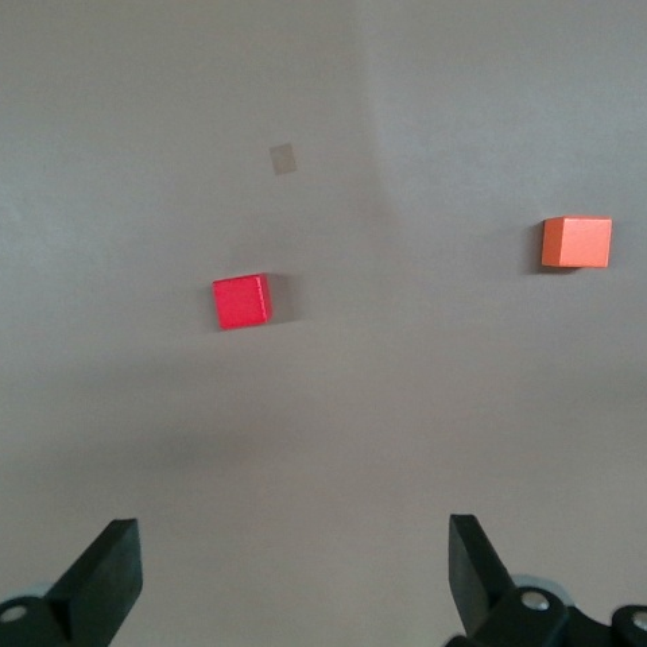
Operator: quick check: the red block at pixel x=243, y=303 left or right of the tool tip
Tell me briefly.
Robot: Left, judging by the image.
Operator: Based on the wrist camera image, which vertical direction must the end effector shift to point directly at the red block at pixel x=243, y=303? Answer in a sentence.
Robot: The gripper should go up.
Operator: how far do I still have to push forward to be even with the red block at pixel x=243, y=303
Roughly is fine. Answer in a sentence.
Robot: It's 362 mm.
